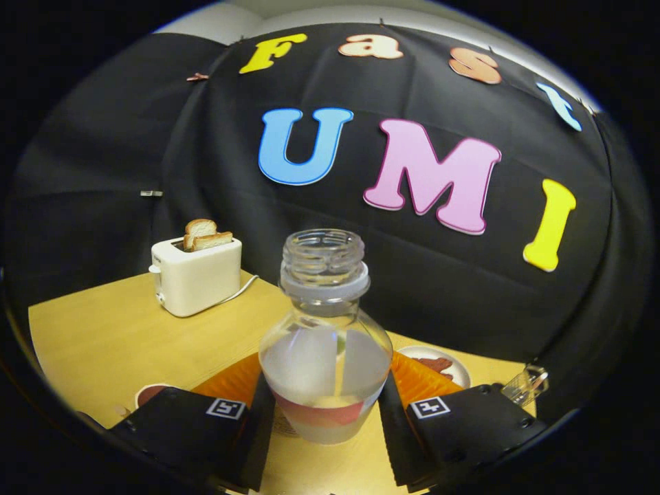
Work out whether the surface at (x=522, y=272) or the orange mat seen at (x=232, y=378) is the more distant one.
the surface at (x=522, y=272)
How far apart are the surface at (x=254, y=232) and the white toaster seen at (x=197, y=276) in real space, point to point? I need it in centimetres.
35.5 cm
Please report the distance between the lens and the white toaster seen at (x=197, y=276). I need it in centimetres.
41.0 cm
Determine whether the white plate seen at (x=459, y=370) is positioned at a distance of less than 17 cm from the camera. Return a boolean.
false
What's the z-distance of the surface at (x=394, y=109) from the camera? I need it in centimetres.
53.0 cm
